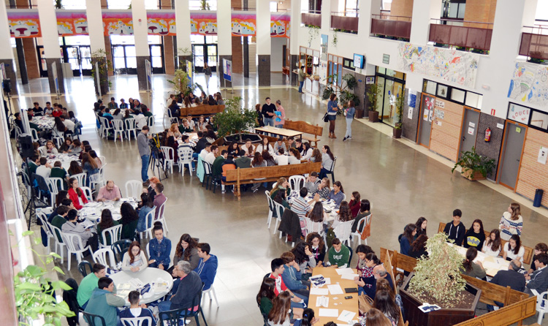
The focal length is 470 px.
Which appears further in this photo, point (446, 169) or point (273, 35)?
point (273, 35)

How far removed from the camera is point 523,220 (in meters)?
10.7

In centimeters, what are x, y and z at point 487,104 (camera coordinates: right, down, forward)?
(583, -159, 1273)

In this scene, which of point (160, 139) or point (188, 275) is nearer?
point (188, 275)

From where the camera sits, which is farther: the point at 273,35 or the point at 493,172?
the point at 273,35

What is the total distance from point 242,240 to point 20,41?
25.3 meters

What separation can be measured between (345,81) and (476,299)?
16.1 m

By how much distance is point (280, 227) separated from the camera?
30.3 feet

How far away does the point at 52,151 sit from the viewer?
1253cm

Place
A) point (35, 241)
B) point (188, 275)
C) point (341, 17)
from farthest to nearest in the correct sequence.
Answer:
point (341, 17), point (188, 275), point (35, 241)

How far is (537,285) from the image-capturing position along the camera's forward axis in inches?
271

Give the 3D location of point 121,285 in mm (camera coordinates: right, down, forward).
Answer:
(-2152, 1729, 6590)

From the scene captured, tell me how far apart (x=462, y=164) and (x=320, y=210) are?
6485 mm

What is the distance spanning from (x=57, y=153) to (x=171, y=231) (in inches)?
187

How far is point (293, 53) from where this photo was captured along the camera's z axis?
1096 inches

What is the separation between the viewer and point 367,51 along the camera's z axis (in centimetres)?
1927

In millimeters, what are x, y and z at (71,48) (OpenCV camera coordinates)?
(-13441, -7608, 31031)

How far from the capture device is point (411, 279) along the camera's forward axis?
6.73 metres

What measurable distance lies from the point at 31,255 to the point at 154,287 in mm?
3987

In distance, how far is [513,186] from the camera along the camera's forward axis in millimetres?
12398

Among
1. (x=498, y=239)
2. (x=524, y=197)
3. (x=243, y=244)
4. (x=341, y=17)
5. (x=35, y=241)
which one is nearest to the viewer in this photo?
(x=35, y=241)

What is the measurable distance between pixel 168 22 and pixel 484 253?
78.6 feet

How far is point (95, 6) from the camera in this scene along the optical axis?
24500 mm
